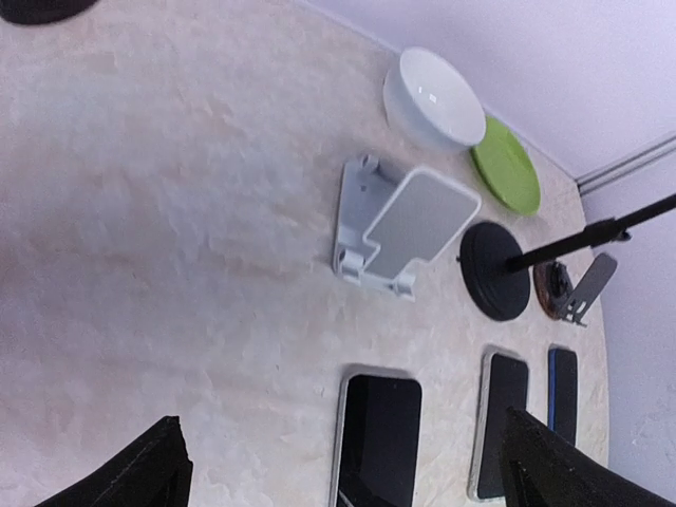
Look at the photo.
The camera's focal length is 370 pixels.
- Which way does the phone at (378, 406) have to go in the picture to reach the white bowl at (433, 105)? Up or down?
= up
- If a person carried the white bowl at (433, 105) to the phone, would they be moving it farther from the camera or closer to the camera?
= closer
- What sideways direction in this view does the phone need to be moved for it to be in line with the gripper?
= left
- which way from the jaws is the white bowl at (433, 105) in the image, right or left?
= right
